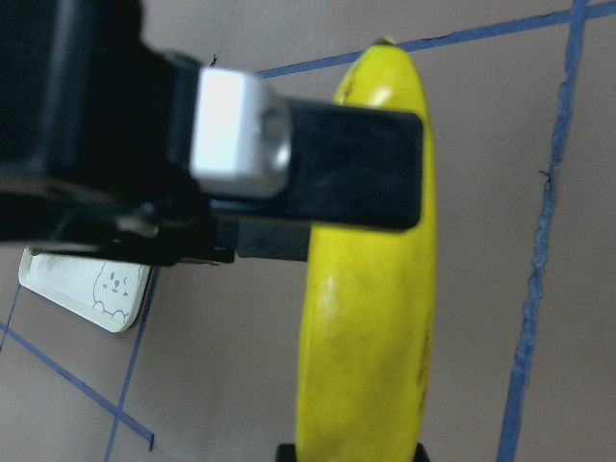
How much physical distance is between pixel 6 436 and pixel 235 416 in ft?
1.618

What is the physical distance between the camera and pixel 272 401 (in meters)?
0.370

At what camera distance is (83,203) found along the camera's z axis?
7.2cm

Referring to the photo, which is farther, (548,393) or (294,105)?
(548,393)

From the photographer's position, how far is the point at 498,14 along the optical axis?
325 mm

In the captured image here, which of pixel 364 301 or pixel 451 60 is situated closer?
pixel 364 301

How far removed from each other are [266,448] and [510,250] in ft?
0.806

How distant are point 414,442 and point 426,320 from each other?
32mm

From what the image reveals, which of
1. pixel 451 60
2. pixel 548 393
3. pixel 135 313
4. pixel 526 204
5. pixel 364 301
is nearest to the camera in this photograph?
pixel 364 301

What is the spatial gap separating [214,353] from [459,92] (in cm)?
31.5

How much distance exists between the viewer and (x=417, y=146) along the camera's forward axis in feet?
0.272

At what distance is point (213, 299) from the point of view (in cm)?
44.6

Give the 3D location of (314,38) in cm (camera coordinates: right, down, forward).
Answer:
(0.5, -19.0, 44.3)

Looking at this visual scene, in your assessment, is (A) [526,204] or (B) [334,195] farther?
(A) [526,204]

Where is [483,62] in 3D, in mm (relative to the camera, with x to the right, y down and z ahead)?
(127, -122, 324)

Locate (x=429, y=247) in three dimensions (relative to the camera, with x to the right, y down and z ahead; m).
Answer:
(0.031, 0.005, 0.113)

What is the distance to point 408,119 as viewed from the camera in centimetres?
8.3

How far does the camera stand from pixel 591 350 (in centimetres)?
24.5

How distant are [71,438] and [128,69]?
619 millimetres

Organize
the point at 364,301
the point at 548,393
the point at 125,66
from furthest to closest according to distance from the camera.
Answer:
1. the point at 548,393
2. the point at 364,301
3. the point at 125,66

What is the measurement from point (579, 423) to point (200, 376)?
0.319m

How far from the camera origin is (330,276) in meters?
0.110

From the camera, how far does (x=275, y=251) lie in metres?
0.138
